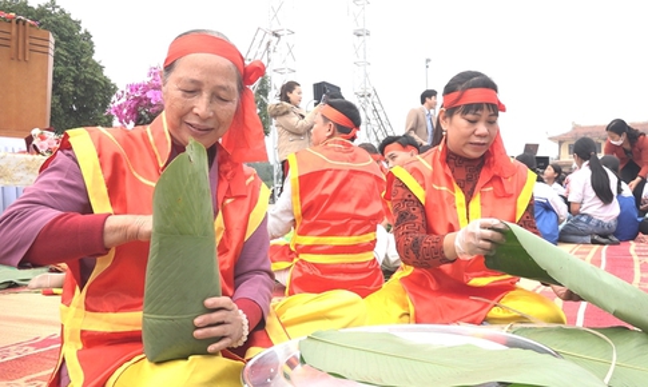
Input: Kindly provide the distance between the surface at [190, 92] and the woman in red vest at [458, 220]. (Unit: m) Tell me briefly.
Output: About 1.03 metres.
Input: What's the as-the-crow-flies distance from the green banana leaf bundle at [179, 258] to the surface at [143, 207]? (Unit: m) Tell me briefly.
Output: About 0.33 metres, straight-line.
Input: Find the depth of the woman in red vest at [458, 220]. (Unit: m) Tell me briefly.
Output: About 2.74 metres.
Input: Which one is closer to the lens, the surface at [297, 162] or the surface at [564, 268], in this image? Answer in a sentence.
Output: The surface at [564, 268] is in front.
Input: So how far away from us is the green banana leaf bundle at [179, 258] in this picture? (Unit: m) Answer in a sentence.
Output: Its depth is about 1.80 metres.
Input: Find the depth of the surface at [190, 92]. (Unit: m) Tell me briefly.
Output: 2.15 metres.
